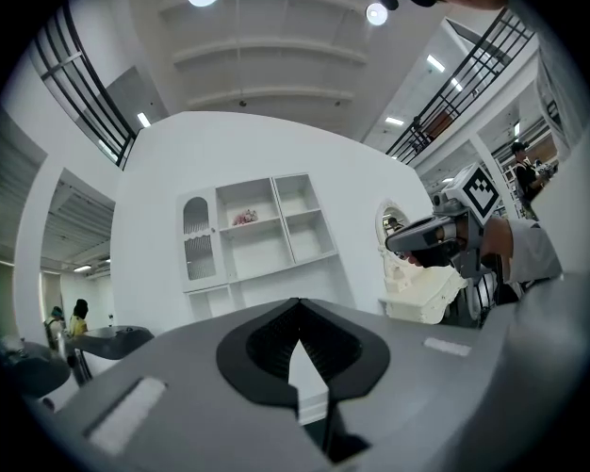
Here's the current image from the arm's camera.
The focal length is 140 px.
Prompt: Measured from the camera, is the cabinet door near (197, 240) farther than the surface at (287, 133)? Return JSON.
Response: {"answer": false}

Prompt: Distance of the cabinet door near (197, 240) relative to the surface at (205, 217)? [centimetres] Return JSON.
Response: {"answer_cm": 16}

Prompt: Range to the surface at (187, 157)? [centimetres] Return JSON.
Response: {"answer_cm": 114}

